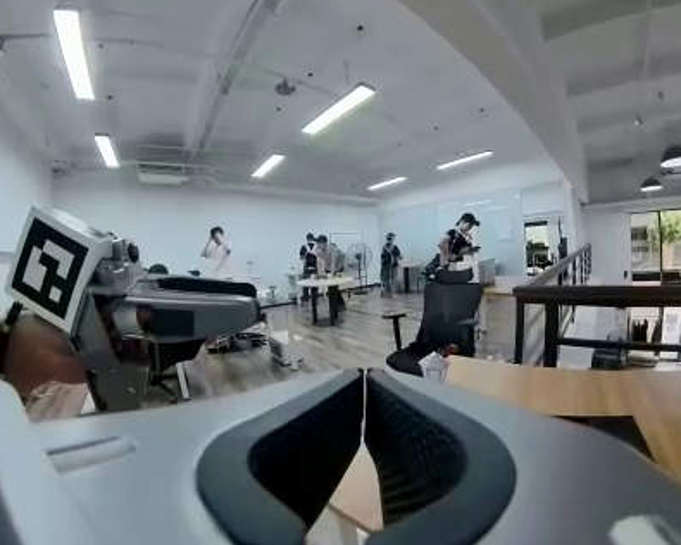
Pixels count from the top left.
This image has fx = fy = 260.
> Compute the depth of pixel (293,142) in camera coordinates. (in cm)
518.2 centimeters
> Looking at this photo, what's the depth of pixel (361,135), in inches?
201.6 inches
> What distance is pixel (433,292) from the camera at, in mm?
2195 millimeters
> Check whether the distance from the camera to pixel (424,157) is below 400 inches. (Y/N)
Y
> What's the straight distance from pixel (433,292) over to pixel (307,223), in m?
4.739 meters
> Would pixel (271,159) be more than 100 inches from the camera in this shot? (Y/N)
Y
